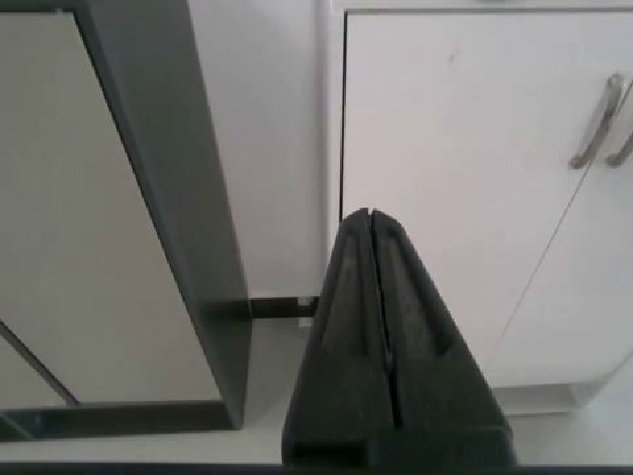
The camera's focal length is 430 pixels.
What distance separates the white cabinet at <441, 157> from the camera (cm)? Answer in JSON.
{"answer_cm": 34.8}
Along the optical axis, what's the offset from point <398, 87> to point <212, 122> (cm)? Answer in JSON.
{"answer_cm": 28.1}
Depth estimate for point <1, 396>, please. [cm] Answer in JSON.
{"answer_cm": 61.5}
Can you tell if point <222, 36> is closer to the camera than point <245, 412>? Answer in JSON.
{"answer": true}
